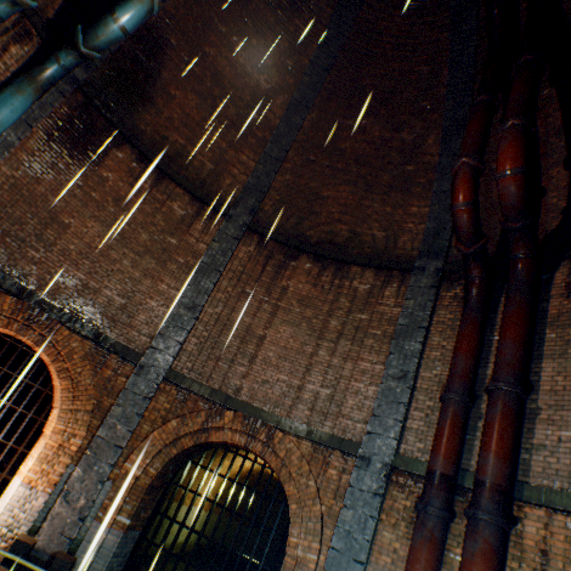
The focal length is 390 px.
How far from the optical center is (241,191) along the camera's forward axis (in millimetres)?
12034

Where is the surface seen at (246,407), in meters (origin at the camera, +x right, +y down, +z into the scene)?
(-0.95, 2.91, 8.91)

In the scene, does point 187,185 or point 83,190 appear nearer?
point 83,190

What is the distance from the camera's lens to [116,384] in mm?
8649

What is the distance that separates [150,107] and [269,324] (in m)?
6.87

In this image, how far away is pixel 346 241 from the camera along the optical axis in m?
11.7

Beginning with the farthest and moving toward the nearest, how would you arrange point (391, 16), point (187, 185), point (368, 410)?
point (391, 16) → point (187, 185) → point (368, 410)

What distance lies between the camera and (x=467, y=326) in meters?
8.15

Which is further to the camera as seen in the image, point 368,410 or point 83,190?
point 83,190

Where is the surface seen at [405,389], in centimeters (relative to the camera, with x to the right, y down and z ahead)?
(252, 225, 833)

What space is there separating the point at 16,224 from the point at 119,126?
375 centimetres

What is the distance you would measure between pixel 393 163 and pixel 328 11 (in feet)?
15.7

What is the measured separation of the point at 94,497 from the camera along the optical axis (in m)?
7.43

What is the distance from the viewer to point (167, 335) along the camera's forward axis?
9339 millimetres

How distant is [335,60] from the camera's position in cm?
1265

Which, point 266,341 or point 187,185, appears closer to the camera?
point 266,341

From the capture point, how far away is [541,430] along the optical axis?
21.9ft

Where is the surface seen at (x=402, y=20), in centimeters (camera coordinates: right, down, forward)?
(328, -752, 1222)

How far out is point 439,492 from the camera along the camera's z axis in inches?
252

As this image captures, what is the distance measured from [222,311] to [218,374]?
1.74 metres

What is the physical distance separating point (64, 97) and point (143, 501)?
30.9 feet

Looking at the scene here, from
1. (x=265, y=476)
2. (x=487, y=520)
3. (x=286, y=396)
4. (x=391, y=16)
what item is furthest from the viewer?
(x=265, y=476)

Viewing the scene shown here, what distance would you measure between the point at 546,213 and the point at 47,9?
39.7ft
